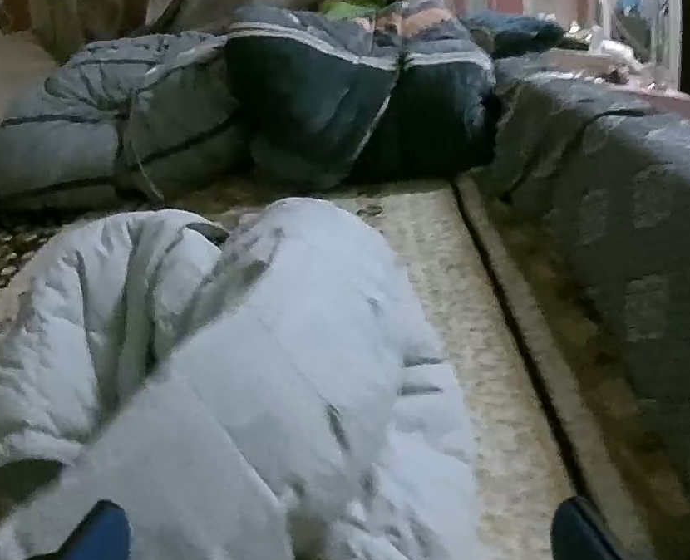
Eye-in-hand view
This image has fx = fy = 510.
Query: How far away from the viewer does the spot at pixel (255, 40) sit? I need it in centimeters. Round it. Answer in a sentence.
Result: The range from the camera to the spot at pixel (255, 40) is 100 centimeters.
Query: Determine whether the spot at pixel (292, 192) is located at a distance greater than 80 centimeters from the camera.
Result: yes
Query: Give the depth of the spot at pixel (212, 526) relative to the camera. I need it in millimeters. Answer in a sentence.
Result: The spot at pixel (212, 526) sits 213 millimeters from the camera.
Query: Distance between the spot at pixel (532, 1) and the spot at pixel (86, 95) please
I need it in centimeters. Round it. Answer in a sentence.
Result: The direct distance between the spot at pixel (532, 1) and the spot at pixel (86, 95) works out to 170 centimeters.
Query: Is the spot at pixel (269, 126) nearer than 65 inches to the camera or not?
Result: yes
